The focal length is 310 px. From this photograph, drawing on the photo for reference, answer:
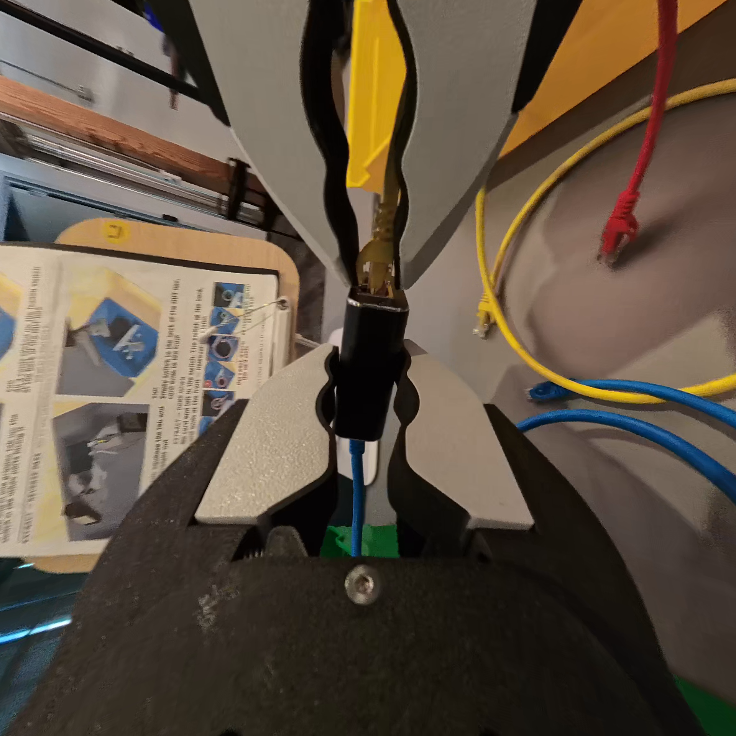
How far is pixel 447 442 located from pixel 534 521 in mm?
25

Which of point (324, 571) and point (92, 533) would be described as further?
point (92, 533)

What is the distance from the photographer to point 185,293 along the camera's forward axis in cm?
32.0

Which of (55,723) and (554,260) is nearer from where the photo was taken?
(55,723)

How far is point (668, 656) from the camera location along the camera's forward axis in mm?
162

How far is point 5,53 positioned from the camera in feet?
10.80

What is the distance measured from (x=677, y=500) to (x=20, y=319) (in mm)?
521

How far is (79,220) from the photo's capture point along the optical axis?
3270 millimetres

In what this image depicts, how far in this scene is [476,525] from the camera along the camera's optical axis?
6.2cm

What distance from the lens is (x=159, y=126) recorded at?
4.00 meters

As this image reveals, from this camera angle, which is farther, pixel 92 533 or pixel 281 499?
pixel 92 533

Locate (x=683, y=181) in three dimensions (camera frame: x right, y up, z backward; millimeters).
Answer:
(178, 105, -174)

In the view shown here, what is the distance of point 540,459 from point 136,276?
380mm

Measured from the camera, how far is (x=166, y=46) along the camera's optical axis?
1750 millimetres

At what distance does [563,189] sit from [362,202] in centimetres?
33.2

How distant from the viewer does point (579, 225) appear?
0.717 feet

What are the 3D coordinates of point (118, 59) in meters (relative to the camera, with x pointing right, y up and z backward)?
(-1.042, 1.288, -1.290)
